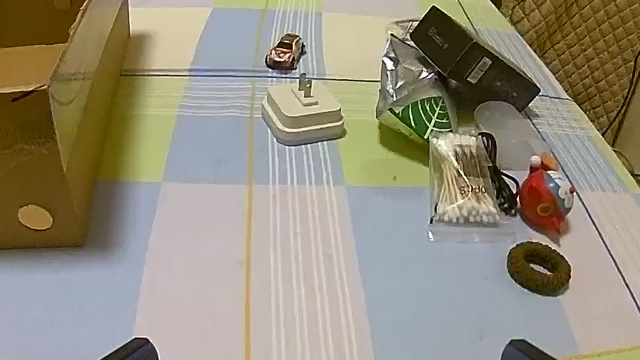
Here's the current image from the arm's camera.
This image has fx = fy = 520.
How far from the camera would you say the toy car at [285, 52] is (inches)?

Around 21.2 inches

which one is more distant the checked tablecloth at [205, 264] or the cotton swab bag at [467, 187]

The cotton swab bag

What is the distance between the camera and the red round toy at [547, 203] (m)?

Around 0.386 metres

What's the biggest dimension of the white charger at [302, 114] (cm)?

Around 7.2 centimetres

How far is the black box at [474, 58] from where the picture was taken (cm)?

Around 45.7 centimetres

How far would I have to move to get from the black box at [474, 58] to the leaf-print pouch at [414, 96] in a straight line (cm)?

Around 6.9 centimetres

